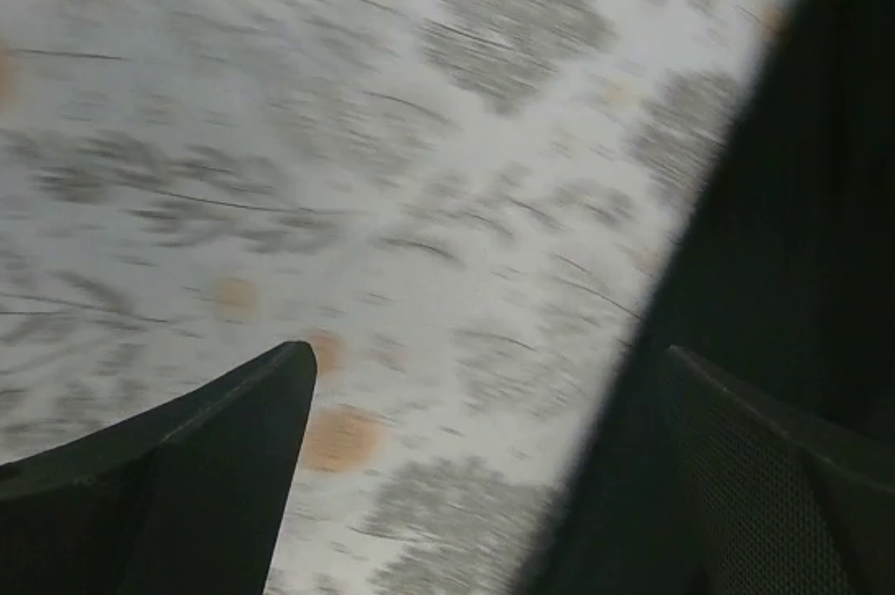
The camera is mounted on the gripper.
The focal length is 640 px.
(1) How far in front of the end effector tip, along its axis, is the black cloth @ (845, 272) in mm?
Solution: 122 mm
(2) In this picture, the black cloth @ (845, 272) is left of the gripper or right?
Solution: Right
